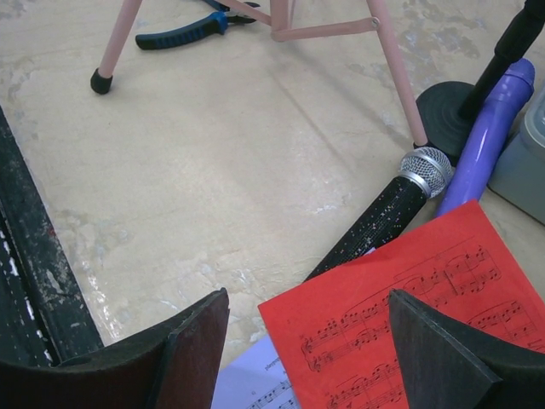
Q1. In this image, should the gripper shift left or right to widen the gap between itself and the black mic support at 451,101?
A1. Left.

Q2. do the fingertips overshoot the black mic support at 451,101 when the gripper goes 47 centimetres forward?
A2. Yes.

